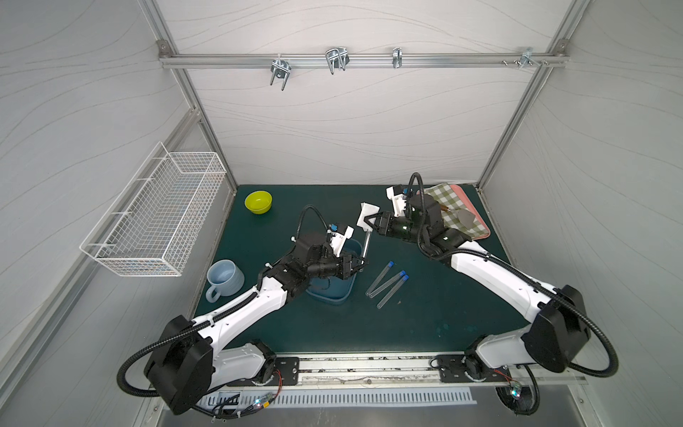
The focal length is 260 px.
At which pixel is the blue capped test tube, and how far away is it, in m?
(391, 264), 0.968 m
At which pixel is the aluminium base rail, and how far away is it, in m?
(338, 370), 0.765 m
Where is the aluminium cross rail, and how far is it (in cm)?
(282, 62), 78.9 cm
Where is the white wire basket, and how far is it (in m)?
(146, 232), 0.680 m
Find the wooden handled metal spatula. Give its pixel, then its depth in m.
(467, 217), 1.104 m
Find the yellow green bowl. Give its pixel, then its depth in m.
(258, 202), 1.139 m
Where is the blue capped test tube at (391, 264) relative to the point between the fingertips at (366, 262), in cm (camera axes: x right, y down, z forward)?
10.7, 5.2, 21.3
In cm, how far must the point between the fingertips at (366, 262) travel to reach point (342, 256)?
11.2
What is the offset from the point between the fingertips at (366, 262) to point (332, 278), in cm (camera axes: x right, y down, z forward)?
-9.4, 3.3, -6.0
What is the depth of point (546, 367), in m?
0.45
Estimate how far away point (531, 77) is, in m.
0.90
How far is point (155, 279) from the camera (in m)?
0.75
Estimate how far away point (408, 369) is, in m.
0.77
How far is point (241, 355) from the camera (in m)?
0.58
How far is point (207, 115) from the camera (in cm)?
98.9
